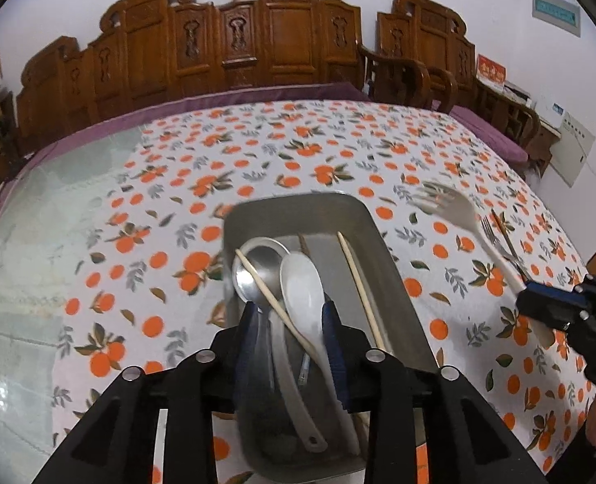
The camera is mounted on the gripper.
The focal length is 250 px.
(1) What's the length of the vector from the spot at pixel [484, 104] to the spot at pixel [259, 168]? (Unit: m) Reply in plain English.
Solution: Approximately 1.520 meters.
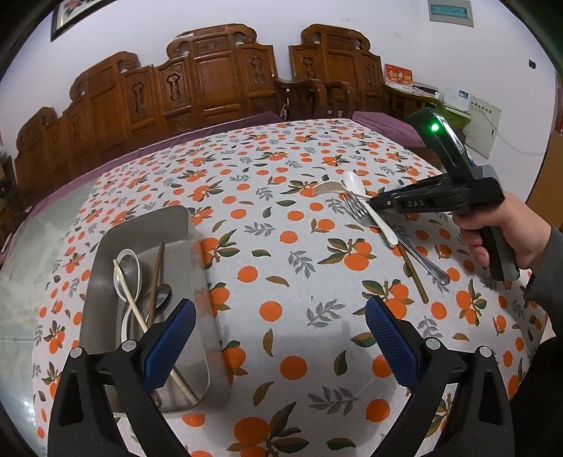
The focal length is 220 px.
(2) What's the length of the vector from the spot at pixel [173, 277] to the spot at pixel [421, 106]? (Unit: m) Reply in plain English.
Solution: Approximately 1.461 meters.
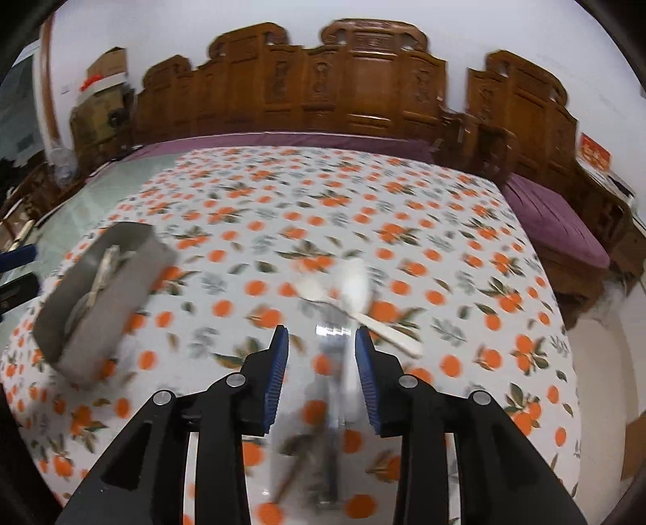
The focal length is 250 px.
(3) What's the length of the vector from the spot at pixel [403, 387] to the spot at pixel [487, 223]? (Unit: m) Reply in plain English.
Solution: Approximately 0.380 meters.
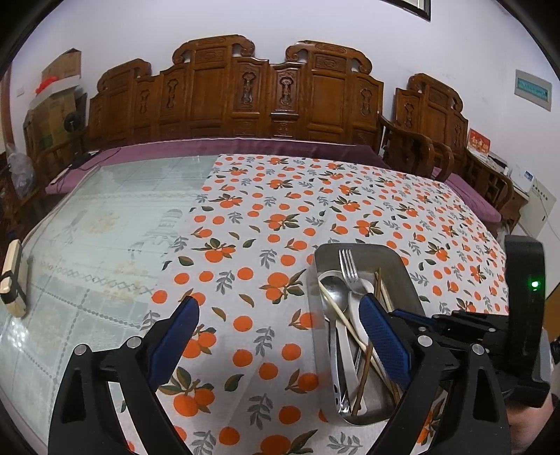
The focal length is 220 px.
(4) What's the length of the vector from the spot at pixel [287, 418] to the spot at pixel [216, 76]? (Unit: m) Reply in plain English.
Solution: Approximately 1.429 meters.
